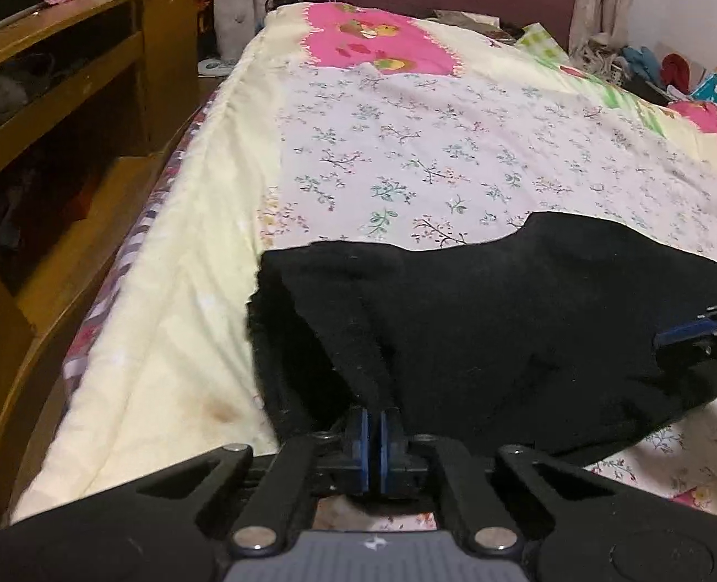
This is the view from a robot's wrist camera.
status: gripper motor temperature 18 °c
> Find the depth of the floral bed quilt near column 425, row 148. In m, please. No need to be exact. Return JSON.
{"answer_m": 0.48}
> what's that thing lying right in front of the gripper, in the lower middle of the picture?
a black piece of fabric or clothing
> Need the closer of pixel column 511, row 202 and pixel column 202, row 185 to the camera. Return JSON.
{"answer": "pixel column 202, row 185"}
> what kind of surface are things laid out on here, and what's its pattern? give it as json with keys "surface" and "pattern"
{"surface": "bed", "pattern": "floral"}
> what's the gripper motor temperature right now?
the gripper motor is at 18 °c.
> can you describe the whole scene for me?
a gripper is reaching over a bed with a cream, pink and white floral cover, where a black piece of fabric is laid out. another gripper tip pokes in from the right edge. there's wooden furniture along the left side and some clutter at the far end of the bed.
